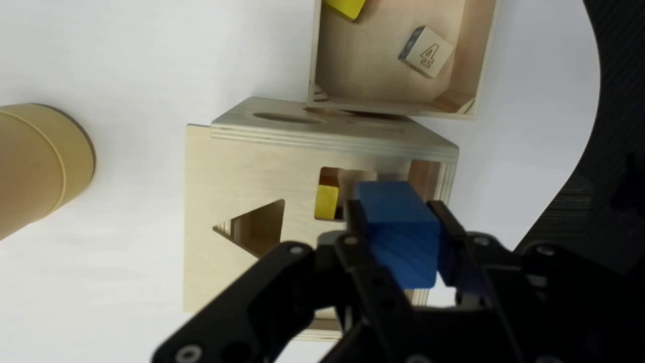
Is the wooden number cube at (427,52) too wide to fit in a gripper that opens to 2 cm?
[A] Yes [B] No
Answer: [A] Yes
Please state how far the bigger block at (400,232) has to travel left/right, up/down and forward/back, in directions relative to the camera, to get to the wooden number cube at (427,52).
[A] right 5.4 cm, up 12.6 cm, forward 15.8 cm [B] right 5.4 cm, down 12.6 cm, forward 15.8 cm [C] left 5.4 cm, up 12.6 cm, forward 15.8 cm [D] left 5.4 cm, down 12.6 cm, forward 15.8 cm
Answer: [A] right 5.4 cm, up 12.6 cm, forward 15.8 cm
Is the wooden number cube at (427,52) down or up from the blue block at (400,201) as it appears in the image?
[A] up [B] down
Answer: [A] up
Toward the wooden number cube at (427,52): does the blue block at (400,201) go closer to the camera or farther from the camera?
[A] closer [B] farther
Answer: [B] farther
